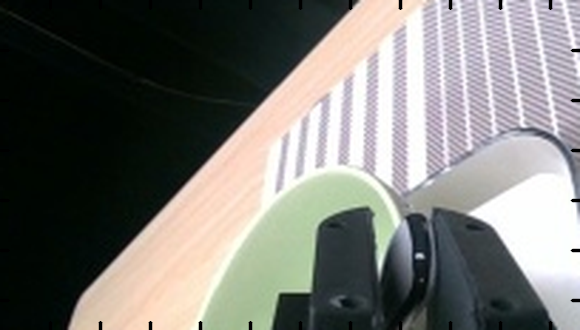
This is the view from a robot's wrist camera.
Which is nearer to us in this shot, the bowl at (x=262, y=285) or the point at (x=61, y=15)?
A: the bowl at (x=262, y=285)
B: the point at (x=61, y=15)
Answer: A: the bowl at (x=262, y=285)
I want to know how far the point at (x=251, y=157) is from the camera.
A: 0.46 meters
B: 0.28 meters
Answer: A: 0.46 meters
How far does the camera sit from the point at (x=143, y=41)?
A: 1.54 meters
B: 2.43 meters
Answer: A: 1.54 meters
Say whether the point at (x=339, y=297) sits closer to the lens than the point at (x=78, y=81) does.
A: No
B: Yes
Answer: B: Yes
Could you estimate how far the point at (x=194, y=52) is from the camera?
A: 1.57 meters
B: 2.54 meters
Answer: A: 1.57 meters
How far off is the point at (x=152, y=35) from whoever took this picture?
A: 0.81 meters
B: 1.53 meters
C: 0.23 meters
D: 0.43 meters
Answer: B: 1.53 meters
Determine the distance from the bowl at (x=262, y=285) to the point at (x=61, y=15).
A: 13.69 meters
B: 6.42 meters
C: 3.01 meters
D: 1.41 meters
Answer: D: 1.41 meters
